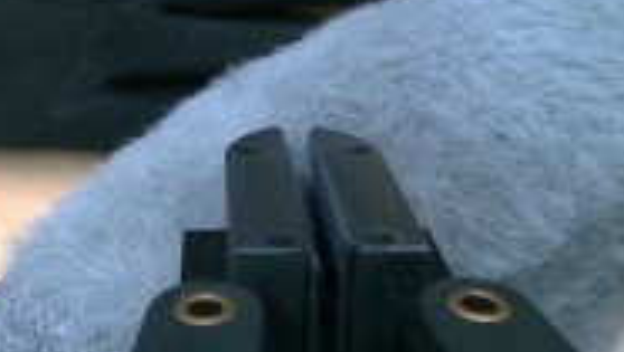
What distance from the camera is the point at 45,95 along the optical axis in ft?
0.58

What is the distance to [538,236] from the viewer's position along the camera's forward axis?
0.366ft

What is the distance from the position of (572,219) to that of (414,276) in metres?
0.05

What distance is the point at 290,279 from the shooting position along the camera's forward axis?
76mm

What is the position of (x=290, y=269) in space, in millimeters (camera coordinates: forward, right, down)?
(76, -2, 10)

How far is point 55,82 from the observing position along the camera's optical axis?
0.583ft

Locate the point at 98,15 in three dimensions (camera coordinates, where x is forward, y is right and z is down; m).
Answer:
(0.186, -0.056, -0.043)

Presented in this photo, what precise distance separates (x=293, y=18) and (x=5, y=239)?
93 mm

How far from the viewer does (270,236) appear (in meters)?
0.08

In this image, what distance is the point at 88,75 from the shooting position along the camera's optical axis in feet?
0.58

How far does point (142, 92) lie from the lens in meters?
0.18

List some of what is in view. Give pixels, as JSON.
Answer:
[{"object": "fuzzy grey mitten", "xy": [612, 51]}]

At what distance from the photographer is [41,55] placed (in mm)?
181
